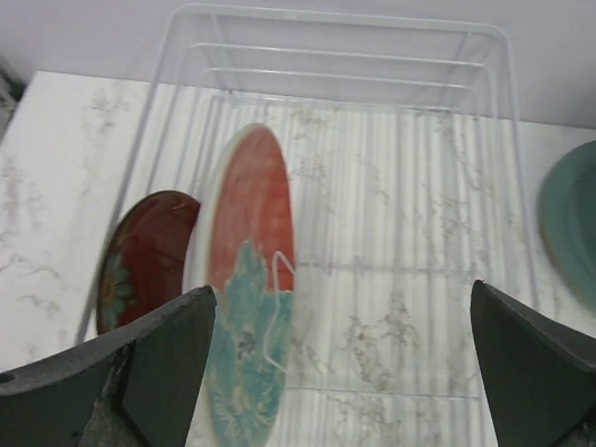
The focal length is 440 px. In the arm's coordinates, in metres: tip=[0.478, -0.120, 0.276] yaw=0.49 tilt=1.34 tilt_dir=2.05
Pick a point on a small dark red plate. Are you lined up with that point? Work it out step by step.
Small dark red plate: pixel (142, 263)
Going straight down, the gripper lands at: (332, 397)
Error right in the picture ≈ -0.129 m
Error up in the picture ≈ 0.069 m
Picture right, in the arm's axes = (cos(yaw), sin(yaw)) = (cos(0.49), sin(0.49)) = (0.882, 0.471)
Picture up, in the arm's axes = (-sin(yaw), cos(yaw)) = (-0.471, 0.882)
Move = error right × picture right + error up × picture up = -0.129 × (0.882, 0.471) + 0.069 × (-0.471, 0.882) = (-0.146, 0.000) m
Goal = tip + move = (0.478, -0.120) + (-0.146, 0.000) = (0.332, -0.120) m
Distance to move = √((-0.146)² + 0.000²) = 0.146 m
Lined up (within 0.02 m)? 0.146 ≥ 0.02, so no
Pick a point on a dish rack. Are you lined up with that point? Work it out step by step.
Dish rack: pixel (391, 113)
Going straight down, the gripper lands at: (332, 397)
Error right in the picture ≈ 0.064 m
Error up in the picture ≈ 0.306 m
Picture right, in the arm's axes = (cos(yaw), sin(yaw)) = (cos(0.49), sin(0.49)) = (0.882, 0.471)
Picture up, in the arm's axes = (-sin(yaw), cos(yaw)) = (-0.471, 0.882)
Move = error right × picture right + error up × picture up = 0.064 × (0.882, 0.471) + 0.306 × (-0.471, 0.882) = (-0.088, 0.300) m
Goal = tip + move = (0.478, -0.120) + (-0.088, 0.300) = (0.390, 0.180) m
Distance to move = √((-0.088)² + 0.300²) = 0.313 m
Lined up (within 0.02 m)? 0.313 ≥ 0.02, so no
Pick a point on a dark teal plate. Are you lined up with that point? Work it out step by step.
Dark teal plate: pixel (584, 256)
Going straight down, the gripper lands at: (332, 397)
Error right in the picture ≈ 0.244 m
Error up in the picture ≈ 0.127 m
Picture right, in the arm's axes = (cos(yaw), sin(yaw)) = (cos(0.49), sin(0.49)) = (0.882, 0.471)
Picture up, in the arm's axes = (-sin(yaw), cos(yaw)) = (-0.471, 0.882)
Move = error right × picture right + error up × picture up = 0.244 × (0.882, 0.471) + 0.127 × (-0.471, 0.882) = (0.155, 0.227) m
Goal = tip + move = (0.478, -0.120) + (0.155, 0.227) = (0.633, 0.107) m
Distance to move = √(0.155² + 0.227²) = 0.275 m
Lined up (within 0.02 m)? 0.275 ≥ 0.02, so no
